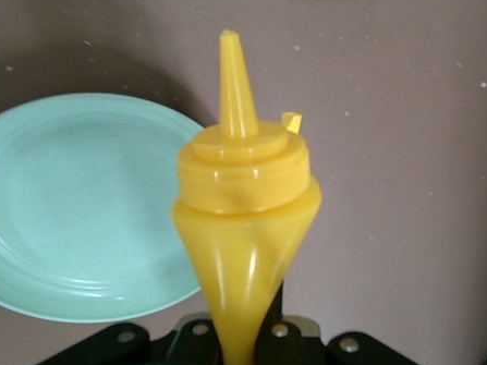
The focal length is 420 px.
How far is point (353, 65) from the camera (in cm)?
31.4
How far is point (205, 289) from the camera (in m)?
0.119
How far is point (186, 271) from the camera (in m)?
0.351
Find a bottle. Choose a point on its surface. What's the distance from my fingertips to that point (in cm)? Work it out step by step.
Where the fingertips would meet: pixel (259, 299), depth ≈ 16.4 cm
Bottle: pixel (246, 204), depth ≈ 11.6 cm
Forward = object depth - fingertip depth = 11.6 - 16.4 = -4.8 cm
Right of the fingertips ≈ 0.0 cm
Down from the fingertips ≈ -4.4 cm
Distance = sqrt(forward^2 + right^2 + down^2) = sqrt((-4.8)^2 + 0.0^2 + (-4.4)^2) = 6.5 cm
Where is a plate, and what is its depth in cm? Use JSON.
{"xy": [56, 195], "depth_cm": 29.1}
